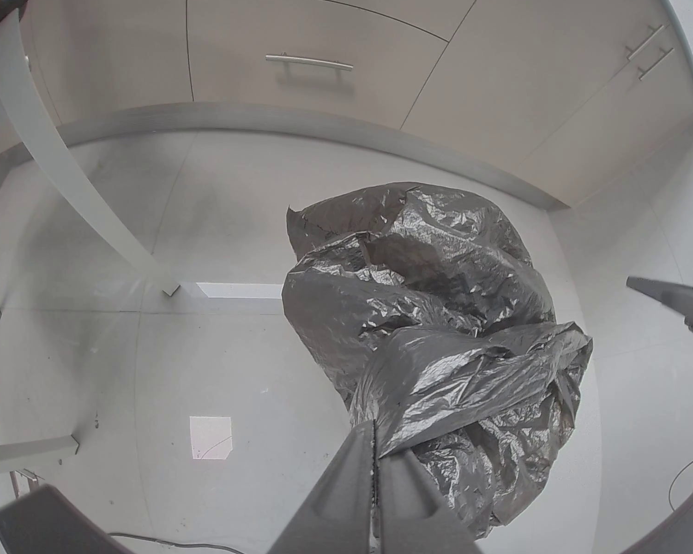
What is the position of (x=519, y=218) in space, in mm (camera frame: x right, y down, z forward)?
(607, -225, 714)

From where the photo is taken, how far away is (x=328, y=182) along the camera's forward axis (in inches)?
20.88

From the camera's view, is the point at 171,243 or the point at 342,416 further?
the point at 171,243

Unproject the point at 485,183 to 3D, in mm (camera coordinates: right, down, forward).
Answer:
(467, -334, 721)

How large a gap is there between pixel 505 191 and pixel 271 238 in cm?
81.1

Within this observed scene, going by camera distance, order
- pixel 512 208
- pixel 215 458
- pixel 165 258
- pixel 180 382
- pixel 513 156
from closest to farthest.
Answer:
pixel 215 458 → pixel 180 382 → pixel 165 258 → pixel 513 156 → pixel 512 208

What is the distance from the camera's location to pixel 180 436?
26.9 centimetres

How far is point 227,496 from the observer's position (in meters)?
0.246

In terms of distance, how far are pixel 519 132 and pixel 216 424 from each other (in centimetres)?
87.7

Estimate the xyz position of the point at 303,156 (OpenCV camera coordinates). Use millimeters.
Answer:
(-106, -292, 549)

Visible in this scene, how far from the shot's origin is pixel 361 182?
1.833ft

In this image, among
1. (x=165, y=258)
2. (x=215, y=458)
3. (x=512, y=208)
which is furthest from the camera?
(x=512, y=208)

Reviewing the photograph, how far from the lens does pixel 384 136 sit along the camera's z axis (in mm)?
576

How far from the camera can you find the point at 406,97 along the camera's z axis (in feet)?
1.412

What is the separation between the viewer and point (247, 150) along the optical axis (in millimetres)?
517

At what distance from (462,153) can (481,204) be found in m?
0.512

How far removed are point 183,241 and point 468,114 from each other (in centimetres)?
64.6

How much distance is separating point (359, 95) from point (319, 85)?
8.3 cm

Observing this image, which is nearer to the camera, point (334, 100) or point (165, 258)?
point (165, 258)

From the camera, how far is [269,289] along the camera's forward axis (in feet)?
1.317

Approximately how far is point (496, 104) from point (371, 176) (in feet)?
1.122

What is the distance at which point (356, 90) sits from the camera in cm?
42.0
